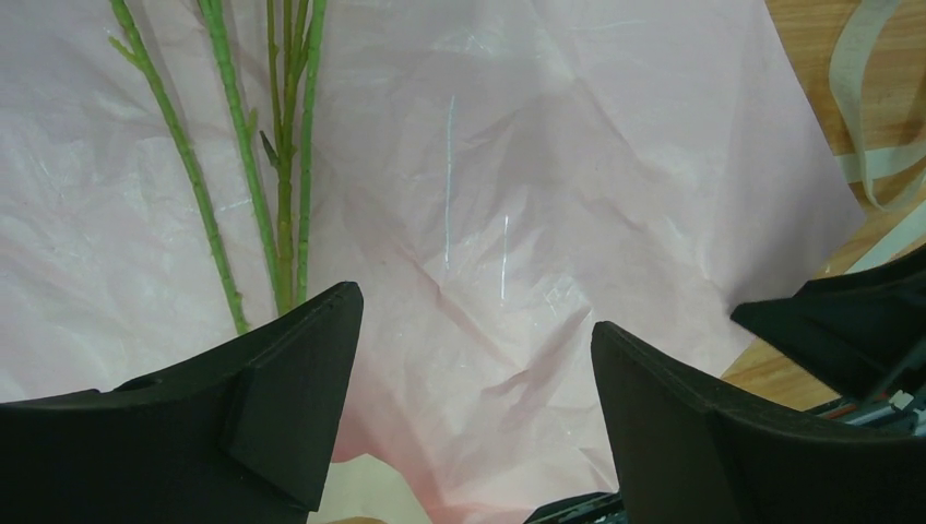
<question>Is the paper seen at (577, 171) still farther away than 9.1 centimeters along the line the tool tip is pointing?</question>
<answer>yes</answer>
<question>How much more must the gripper move forward for its fingers to be level with the thick green rose stem seen at (137, 55) in cm? No need to be exact. Digits only.</question>
<answer>11</answer>
<question>left/right distance from the fingertips to the thick green rose stem seen at (137, 55)
Report lengths in cm. No need to be exact. Digits only. Positive means right.</question>
<answer>-14</answer>
<question>How far must I translate sideways so my jaws align with the paper seen at (577, 171) in cm? No need to be exact. Digits only. Use signs: + is right.</question>
<answer>6</answer>
